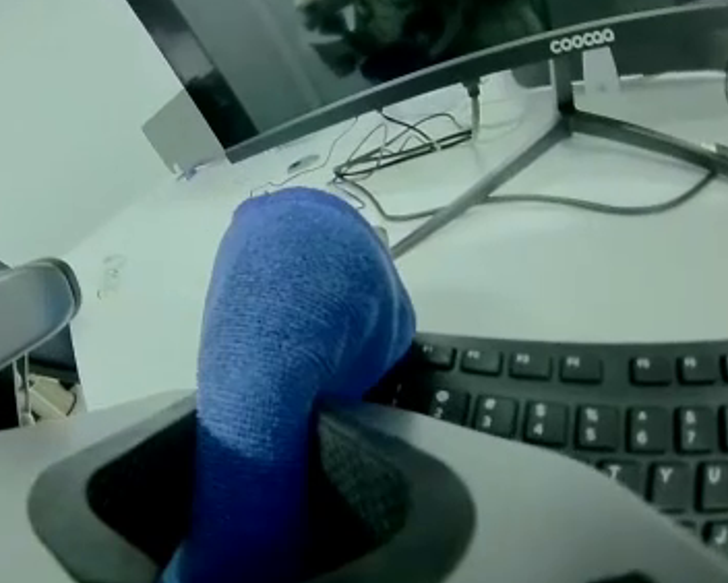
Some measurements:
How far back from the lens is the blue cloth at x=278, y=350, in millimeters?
82 millimeters from the camera.
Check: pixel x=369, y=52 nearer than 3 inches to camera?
No.
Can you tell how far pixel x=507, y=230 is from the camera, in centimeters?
Somewhere near 23.2 centimeters.
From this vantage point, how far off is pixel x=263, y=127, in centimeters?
24.0 centimeters from the camera.
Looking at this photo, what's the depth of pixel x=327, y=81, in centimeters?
Approximately 20.4 centimeters.
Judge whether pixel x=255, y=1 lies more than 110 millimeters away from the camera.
Yes.
